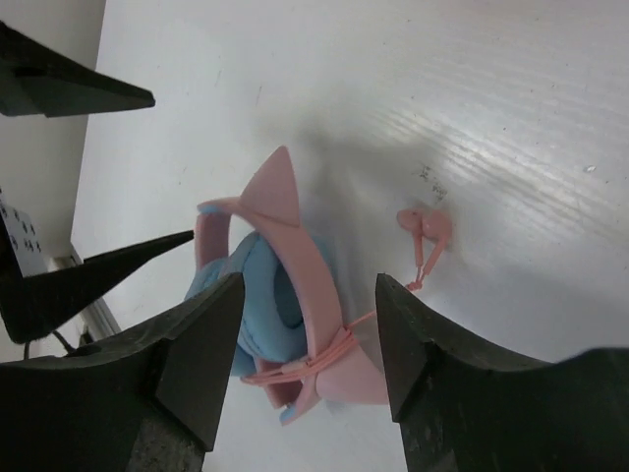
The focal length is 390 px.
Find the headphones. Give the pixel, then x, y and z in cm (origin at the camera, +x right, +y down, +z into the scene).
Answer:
(265, 305), at (-3.4, 4.3, 22.9)

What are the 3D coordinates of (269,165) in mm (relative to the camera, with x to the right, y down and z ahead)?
(-34, -43, 248)

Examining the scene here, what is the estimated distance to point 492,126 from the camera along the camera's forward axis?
203mm

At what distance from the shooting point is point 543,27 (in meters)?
0.185

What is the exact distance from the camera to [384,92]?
24.4 cm

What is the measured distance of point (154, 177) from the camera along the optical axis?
0.449 metres

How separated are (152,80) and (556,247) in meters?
0.441

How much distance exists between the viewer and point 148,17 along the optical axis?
0.441 meters

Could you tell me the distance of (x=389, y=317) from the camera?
119 mm

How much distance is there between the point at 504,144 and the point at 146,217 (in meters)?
0.407

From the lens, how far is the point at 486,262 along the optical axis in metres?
0.208

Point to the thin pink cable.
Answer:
[329,351]

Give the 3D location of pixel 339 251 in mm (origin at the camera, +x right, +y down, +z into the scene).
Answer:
(12, 13, 274)

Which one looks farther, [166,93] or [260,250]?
[166,93]

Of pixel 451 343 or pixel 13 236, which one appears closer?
pixel 451 343

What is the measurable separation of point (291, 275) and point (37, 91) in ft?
0.520

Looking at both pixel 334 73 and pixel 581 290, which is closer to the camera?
pixel 581 290

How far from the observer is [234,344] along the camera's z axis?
13.4 cm

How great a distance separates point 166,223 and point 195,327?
1.218 ft
